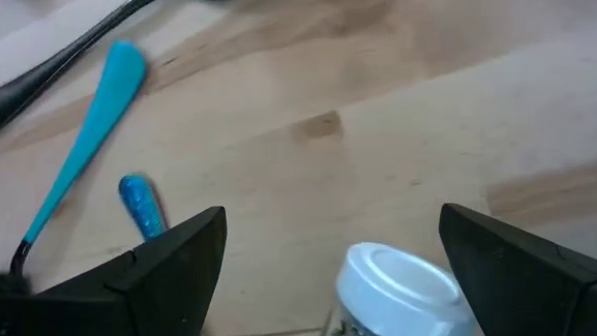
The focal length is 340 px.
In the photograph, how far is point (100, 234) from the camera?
0.172m

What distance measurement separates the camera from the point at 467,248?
0.323 ft

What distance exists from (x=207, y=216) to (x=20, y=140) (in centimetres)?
14.7

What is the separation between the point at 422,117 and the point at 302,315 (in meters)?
0.097

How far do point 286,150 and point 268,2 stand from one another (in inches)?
2.40

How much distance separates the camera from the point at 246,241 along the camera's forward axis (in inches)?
5.92

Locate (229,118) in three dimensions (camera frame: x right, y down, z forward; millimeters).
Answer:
(-30, -21, 147)

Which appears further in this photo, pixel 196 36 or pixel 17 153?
pixel 17 153

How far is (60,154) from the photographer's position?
0.174 m

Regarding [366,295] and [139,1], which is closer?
[366,295]

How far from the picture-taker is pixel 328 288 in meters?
0.142

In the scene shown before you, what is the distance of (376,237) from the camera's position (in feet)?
0.442

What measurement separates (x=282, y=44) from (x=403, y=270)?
0.098 m

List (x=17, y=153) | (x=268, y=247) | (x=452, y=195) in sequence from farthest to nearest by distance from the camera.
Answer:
(x=17, y=153), (x=268, y=247), (x=452, y=195)

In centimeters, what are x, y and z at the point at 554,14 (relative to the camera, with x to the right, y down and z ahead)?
(8.8, -5.3, 11.1)

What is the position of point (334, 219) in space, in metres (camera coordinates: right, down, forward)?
(0.015, 0.021, 0.139)

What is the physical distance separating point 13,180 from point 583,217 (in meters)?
0.261

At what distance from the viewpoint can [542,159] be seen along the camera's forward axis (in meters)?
0.116

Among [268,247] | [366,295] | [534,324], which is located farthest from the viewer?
[268,247]

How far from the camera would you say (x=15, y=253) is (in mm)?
176

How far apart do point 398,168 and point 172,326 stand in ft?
0.306

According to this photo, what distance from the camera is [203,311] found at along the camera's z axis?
0.091m
